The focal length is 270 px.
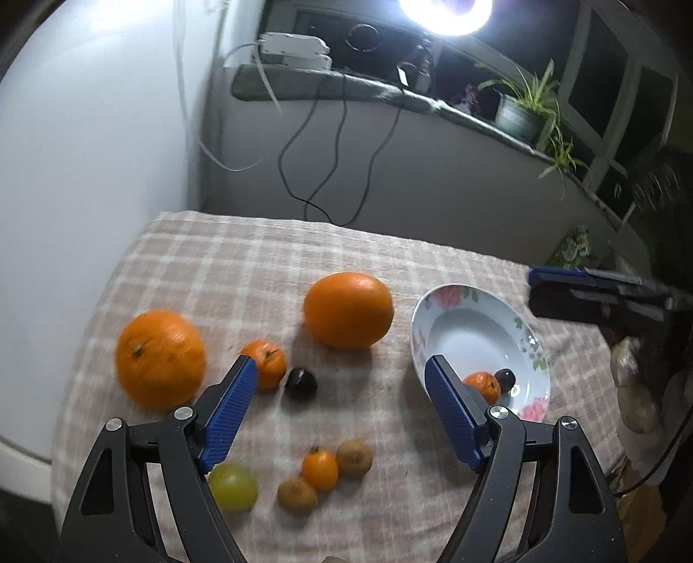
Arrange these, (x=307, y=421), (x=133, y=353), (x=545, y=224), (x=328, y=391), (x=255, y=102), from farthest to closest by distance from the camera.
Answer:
1. (x=545, y=224)
2. (x=255, y=102)
3. (x=328, y=391)
4. (x=307, y=421)
5. (x=133, y=353)

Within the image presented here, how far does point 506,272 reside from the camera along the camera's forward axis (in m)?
0.389

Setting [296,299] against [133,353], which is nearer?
[133,353]

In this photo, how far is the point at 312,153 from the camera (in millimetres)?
499

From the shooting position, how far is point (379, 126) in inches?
18.58

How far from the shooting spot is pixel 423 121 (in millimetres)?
470

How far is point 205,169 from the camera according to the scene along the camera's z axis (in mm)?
499

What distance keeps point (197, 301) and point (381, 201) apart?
0.511 m

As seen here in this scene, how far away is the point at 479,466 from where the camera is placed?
2.20 inches

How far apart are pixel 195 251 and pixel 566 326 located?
1.862ft

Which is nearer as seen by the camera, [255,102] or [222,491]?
[222,491]

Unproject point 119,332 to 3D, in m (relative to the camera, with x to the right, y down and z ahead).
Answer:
(-0.204, 0.041, 0.180)

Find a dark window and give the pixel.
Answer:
(606, 77)

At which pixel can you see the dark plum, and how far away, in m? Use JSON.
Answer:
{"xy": [301, 383], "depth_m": 0.186}

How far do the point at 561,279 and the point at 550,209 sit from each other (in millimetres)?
853

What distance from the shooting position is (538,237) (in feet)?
2.398

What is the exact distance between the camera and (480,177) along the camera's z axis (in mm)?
573

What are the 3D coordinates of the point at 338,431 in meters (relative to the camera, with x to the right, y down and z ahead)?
(-0.002, 0.107, 0.178)

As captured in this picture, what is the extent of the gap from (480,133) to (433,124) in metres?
0.128
